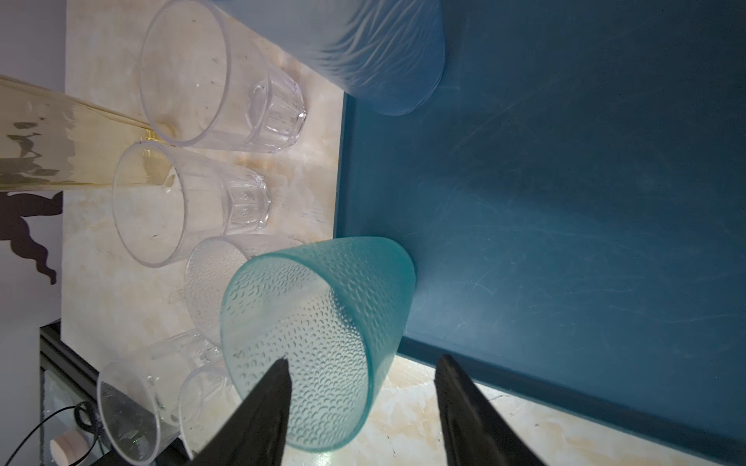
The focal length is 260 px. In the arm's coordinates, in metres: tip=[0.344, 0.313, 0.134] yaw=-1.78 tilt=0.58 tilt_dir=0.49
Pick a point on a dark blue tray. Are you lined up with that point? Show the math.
Dark blue tray: at (555, 188)
Where the gripper would land: (371, 365)
Offset right in the picture ~ 0.081 m
Offset up in the picture ~ 0.071 m
Picture right, in the arm's axes = (cos(yaw), sin(yaw)) = (cos(-1.78), sin(-1.78)) = (-0.208, -0.978)
Picture up, in the arm's axes = (-sin(yaw), cos(yaw)) = (0.978, -0.208)
Move = offset right * picture right + offset up * picture up = 0.081 * (-0.208, -0.978) + 0.071 * (0.978, -0.208) = (0.053, -0.094) m
Goal = tip + move = (0.344, 0.313) + (0.053, -0.094) = (0.397, 0.219) m
Distance to move = sqrt(0.053**2 + (-0.094)**2) = 0.108 m
Lined up (within 0.02 m)? 0.108 >= 0.02, so no
